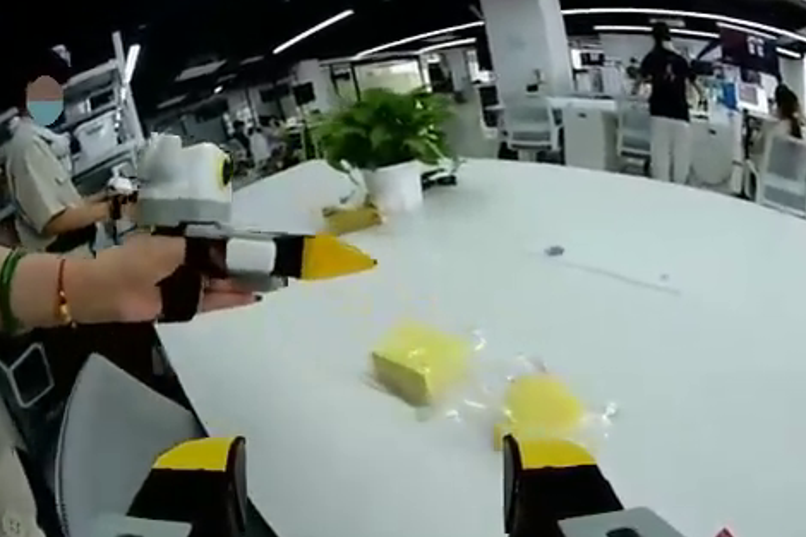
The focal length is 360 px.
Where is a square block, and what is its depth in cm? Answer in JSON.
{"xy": [419, 362], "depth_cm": 38.7}
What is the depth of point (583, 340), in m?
0.399
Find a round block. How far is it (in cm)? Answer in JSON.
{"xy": [541, 404], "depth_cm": 30.4}
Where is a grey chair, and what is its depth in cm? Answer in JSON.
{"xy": [105, 450], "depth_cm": 24.3}
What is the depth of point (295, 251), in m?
0.255
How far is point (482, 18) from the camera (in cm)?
428.2
